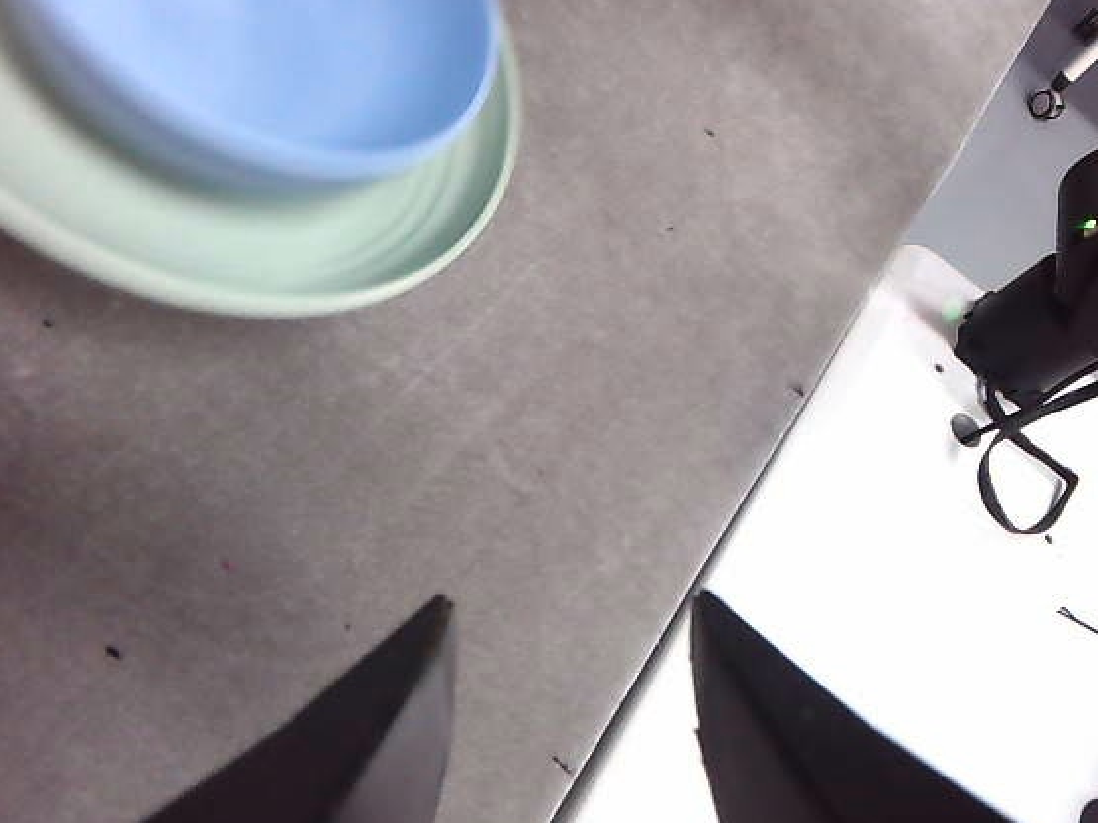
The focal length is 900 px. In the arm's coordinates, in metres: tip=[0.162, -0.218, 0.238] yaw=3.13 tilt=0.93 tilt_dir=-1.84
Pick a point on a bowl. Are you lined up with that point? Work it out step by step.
Bowl: at (248, 38)
Where the gripper would land if lowered straight down: (371, 807)
Error right in the image ≈ -0.084 m
Error up in the image ≈ 0.252 m
Image right, in the arm's axes = (cos(yaw), sin(yaw)) = (cos(3.13), sin(3.13)) = (-1.000, 0.012)
Image up, in the arm's axes = (-sin(yaw), cos(yaw)) = (-0.012, -1.000)
Move = error right * image right + error up * image up = -0.084 * (-1.000, 0.012) + 0.252 * (-0.012, -1.000) = (0.081, -0.253) m
Goal = tip + move = (0.162, -0.218) + (0.081, -0.253) = (0.243, -0.471) m
Distance to move = sqrt(0.081^2 + (-0.253)^2) = 0.266 m
Lined up (within 0.02 m)? 0.266 >= 0.02, so no
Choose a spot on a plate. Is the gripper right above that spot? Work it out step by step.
Plate: at (228, 248)
Where the gripper would land if lowered straight down: (371, 807)
Error right in the image ≈ -0.077 m
Error up in the image ≈ 0.176 m
Image right, in the arm's axes = (cos(yaw), sin(yaw)) = (cos(3.13), sin(3.13)) = (-1.000, 0.012)
Image up, in the arm's axes = (-sin(yaw), cos(yaw)) = (-0.012, -1.000)
Move = error right * image right + error up * image up = -0.077 * (-1.000, 0.012) + 0.176 * (-0.012, -1.000) = (0.075, -0.177) m
Goal = tip + move = (0.162, -0.218) + (0.075, -0.177) = (0.237, -0.395) m
Distance to move = sqrt(0.075^2 + (-0.177)^2) = 0.192 m
Lined up (within 0.02 m)? 0.192 >= 0.02, so no
